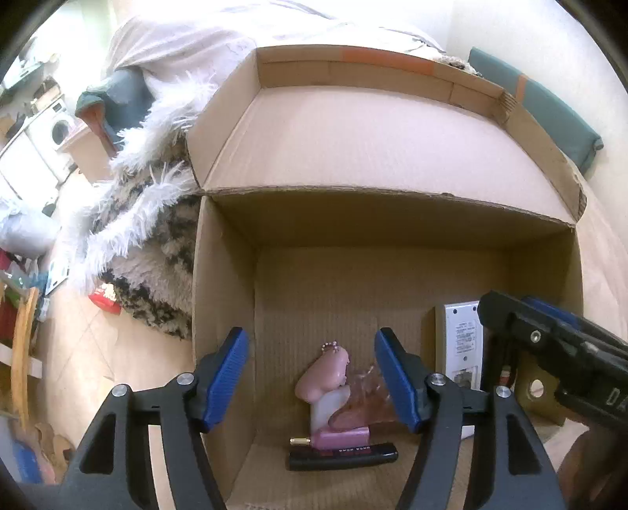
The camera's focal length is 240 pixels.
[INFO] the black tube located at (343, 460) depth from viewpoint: 13.1 cm
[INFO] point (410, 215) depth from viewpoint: 13.2 cm
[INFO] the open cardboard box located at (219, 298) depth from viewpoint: 12.6 cm
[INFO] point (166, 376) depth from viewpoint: 19.4 cm
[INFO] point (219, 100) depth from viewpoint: 11.7 cm
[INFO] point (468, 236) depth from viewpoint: 16.2 cm
